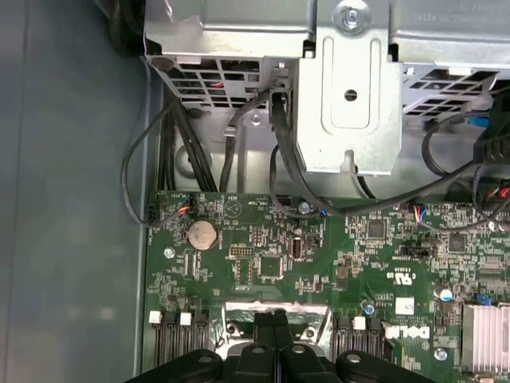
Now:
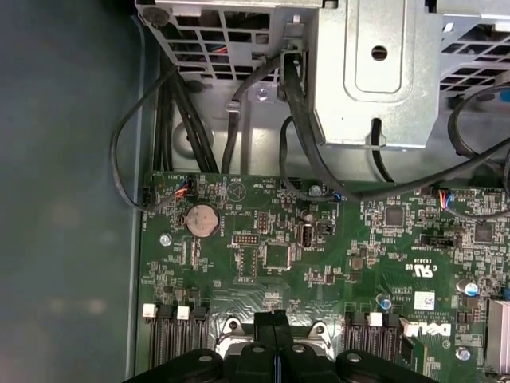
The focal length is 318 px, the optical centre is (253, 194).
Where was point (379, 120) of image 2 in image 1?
[352, 151]
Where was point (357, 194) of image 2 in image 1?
[341, 210]
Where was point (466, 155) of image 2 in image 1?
[438, 174]
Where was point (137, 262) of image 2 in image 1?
[143, 273]
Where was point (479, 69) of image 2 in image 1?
[445, 99]
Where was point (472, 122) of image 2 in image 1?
[446, 143]
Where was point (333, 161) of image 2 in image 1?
[320, 180]
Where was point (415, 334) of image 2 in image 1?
[396, 337]
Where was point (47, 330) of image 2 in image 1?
[70, 333]
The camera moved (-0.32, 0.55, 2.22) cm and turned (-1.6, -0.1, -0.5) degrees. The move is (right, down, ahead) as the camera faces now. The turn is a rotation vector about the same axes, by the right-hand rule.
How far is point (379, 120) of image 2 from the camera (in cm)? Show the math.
In image 1: (352, 151)
Lens distortion: small
Corrected for the turn = (352, 151) rotated by (1.6, 0.1, 0.5) degrees = (353, 143)
Disparity in x = 353 − 379 = -26 px
Pixels from centre = 353 − 253 = 100 px
Depth = (focal length × move right − pixels from centre × move ahead) ÷ disparity = (318 × (-0.32) − 100 × 2.22) ÷ (-26) = (-101.76 − 222) ÷ (-26) = -323.76 ÷ (-26) = 12.5 cm
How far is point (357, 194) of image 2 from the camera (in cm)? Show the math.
In image 1: (341, 210)
Lens distortion: small
Corrected for the turn = (341, 210) rotated by (1.6, 0.1, 0.5) degrees = (341, 202)
Disparity in x = 341 − 357 = -16 px
Pixels from centre = 341 − 253 = 88 px
Depth = (focal length × move right − pixels from centre × move ahead) ÷ disparity = (318 × (-0.32) − 88 × 2.22) ÷ (-16) = (-101.76 − 195.36) ÷ (-16) = -297.12 ÷ (-16) = 18.6 cm
